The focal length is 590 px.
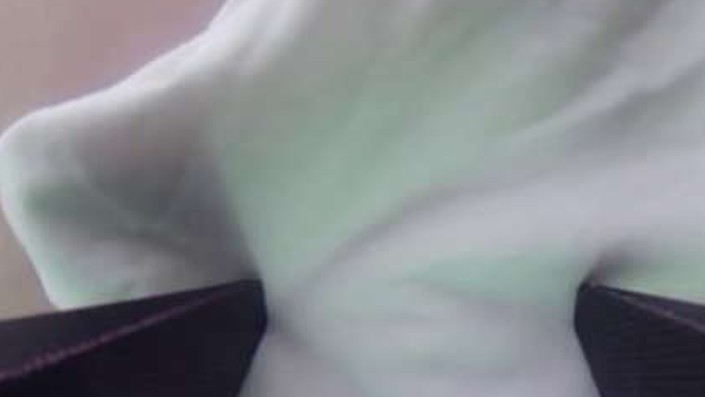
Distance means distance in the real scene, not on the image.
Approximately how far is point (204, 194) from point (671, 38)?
10.8cm

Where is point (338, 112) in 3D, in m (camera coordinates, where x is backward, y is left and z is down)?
(-0.110, 0.003, -0.016)

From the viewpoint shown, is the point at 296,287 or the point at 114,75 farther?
the point at 114,75

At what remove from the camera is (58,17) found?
0.448 feet

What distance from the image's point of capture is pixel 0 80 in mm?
131

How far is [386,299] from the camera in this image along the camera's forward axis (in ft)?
0.376

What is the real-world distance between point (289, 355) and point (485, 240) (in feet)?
0.149

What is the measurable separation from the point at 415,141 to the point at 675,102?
2.42 inches

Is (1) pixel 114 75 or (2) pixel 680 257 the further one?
(1) pixel 114 75

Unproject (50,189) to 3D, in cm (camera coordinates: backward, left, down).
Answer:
(-10.1, 5.8, -0.1)

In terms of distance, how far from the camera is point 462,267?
4.43 inches

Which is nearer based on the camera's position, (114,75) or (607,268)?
(607,268)

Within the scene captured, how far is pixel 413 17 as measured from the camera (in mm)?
107

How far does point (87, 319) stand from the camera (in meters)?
0.071

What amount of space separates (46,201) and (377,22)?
7.2 centimetres

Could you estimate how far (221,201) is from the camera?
11.2cm

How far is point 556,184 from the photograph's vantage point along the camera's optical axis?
0.115 meters

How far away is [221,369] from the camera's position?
9.8cm

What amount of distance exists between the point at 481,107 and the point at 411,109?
1.4 cm

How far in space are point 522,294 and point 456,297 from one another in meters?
0.014

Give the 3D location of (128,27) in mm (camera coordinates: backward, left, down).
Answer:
(-139, 59, -43)
